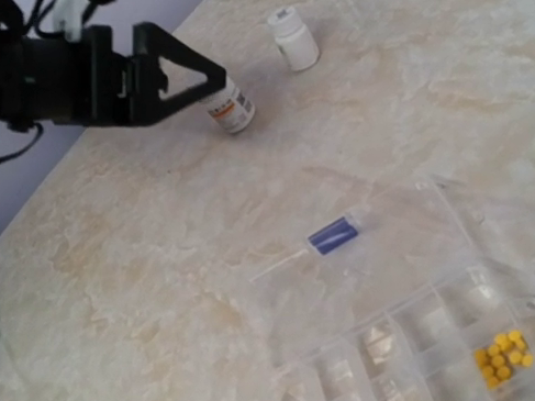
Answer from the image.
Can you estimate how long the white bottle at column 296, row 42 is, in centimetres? roughly 5.4 cm
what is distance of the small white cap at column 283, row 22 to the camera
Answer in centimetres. roughly 43.8 cm
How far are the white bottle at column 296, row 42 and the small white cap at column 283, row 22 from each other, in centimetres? roughly 2.0 cm
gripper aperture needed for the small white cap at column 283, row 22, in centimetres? roughly 2.7 cm
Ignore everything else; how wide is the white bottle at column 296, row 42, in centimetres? roughly 2.8 cm
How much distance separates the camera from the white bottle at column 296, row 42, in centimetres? roughly 44.9 cm
